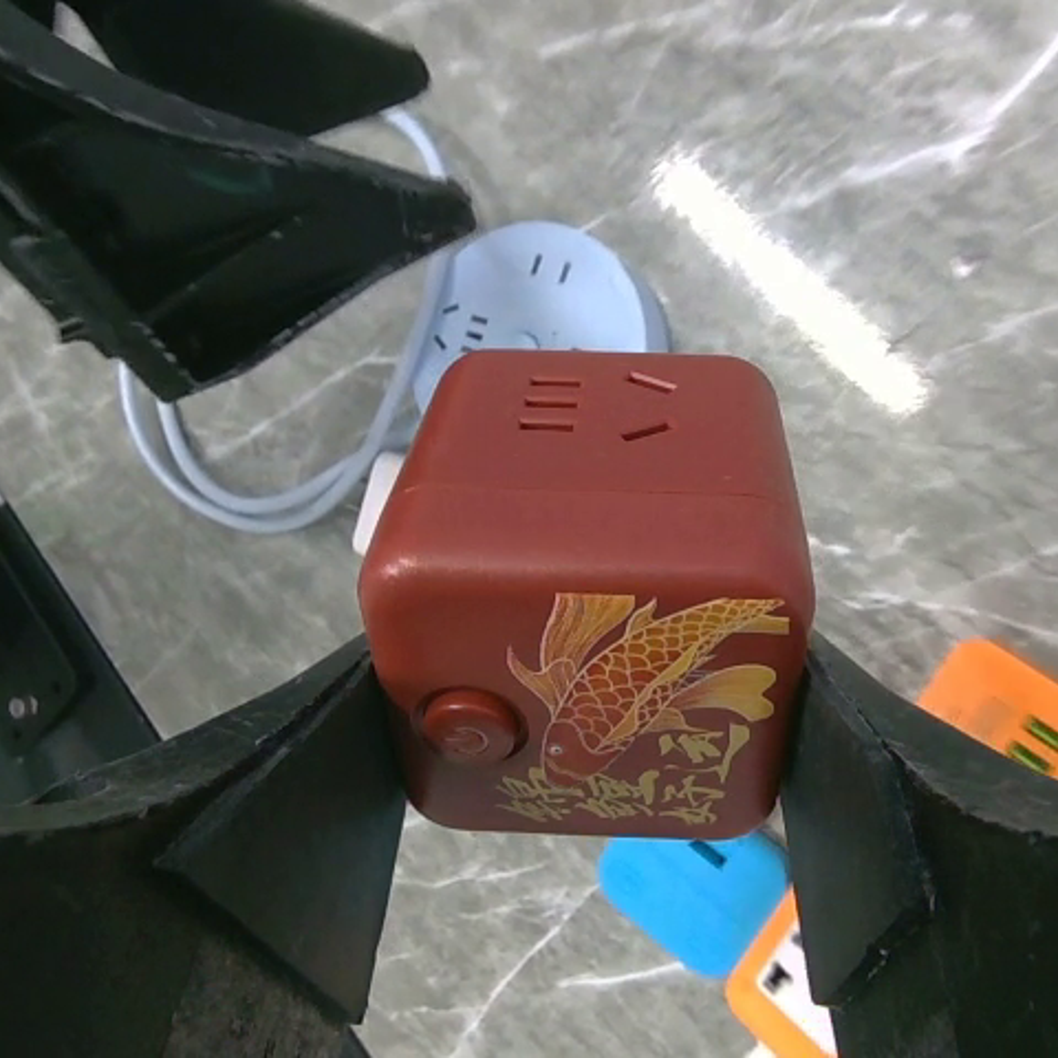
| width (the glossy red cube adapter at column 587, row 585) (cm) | 5 |
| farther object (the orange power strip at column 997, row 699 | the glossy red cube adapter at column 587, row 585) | orange power strip |
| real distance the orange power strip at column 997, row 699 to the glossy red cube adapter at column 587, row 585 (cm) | 21 |
